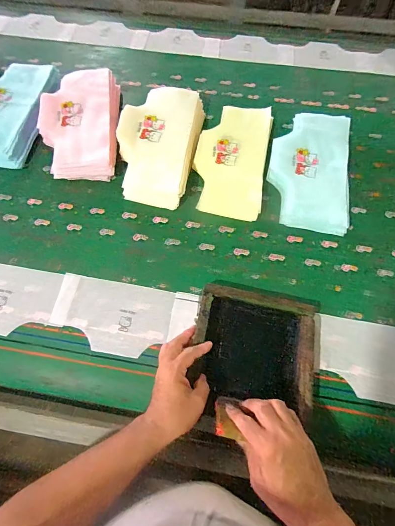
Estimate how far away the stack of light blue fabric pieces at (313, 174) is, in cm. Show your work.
Edge pixels: (308, 113), (308, 230)
True size ~ 28.7 cm
Size in pixels = 230 - 113 = 117 px
Focal length ~ 290 px
Depth = focal length * true size / size in pixels = 290 * 28.7 / 117 = 71.1 cm
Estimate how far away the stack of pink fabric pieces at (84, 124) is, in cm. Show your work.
Edge pixels: (80, 70), (80, 180)
True size ~ 28.3 cm
Size in pixels = 180 - 70 = 110 px
Depth = focal length * true size / size in pixels = 290 * 28.3 / 110 = 74.6 cm
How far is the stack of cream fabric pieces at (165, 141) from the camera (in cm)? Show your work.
Edge pixels: (162, 86), (162, 209)
True size ~ 30.4 cm
Size in pixels = 209 - 86 = 123 px
Depth = focal length * true size / size in pixels = 290 * 30.4 / 123 = 71.7 cm
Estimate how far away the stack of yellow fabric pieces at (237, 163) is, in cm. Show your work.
Edge pixels: (237, 107), (223, 217)
True size ~ 27.5 cm
Size in pixels = sqrt((237 - 223)**2 + (217 - 107)**2) = 111 px
Depth = focal length * true size / size in pixels = 290 * 27.5 / 111 = 71.8 cm
